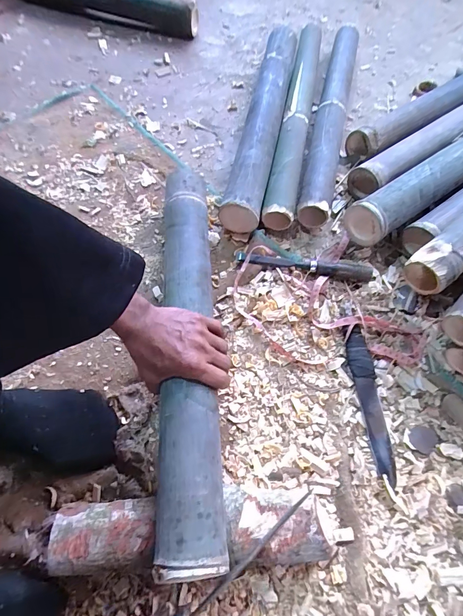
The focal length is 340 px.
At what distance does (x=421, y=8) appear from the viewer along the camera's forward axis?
1035 mm

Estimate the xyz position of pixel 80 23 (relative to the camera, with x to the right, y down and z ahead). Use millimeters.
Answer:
(-408, -769, 911)

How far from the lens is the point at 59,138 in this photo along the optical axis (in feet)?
2.44

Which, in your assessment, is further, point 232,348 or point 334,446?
point 232,348

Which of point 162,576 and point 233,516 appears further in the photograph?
point 233,516

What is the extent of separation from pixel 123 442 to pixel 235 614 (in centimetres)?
25.0

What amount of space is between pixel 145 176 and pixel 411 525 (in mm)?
751

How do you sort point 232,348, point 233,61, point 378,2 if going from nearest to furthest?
point 232,348, point 233,61, point 378,2

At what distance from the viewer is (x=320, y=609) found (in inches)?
16.10

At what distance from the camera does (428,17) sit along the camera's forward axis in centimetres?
100.1

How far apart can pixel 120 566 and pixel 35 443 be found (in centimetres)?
18.4

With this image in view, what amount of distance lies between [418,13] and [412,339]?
1087 millimetres

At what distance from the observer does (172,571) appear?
33.0 cm

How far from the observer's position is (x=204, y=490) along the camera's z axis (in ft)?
1.20

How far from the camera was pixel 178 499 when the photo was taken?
36.0 cm

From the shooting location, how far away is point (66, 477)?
47.1cm

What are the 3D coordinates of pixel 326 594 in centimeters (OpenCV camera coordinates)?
(11.7, 35.3, 41.6)

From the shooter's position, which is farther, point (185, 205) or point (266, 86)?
point (266, 86)

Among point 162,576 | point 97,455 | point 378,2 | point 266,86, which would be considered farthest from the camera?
point 378,2

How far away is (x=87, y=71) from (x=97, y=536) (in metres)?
0.97

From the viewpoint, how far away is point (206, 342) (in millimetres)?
435

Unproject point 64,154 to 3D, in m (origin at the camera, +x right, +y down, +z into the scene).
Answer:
(-0.362, -0.333, 0.733)

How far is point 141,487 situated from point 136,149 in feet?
2.15
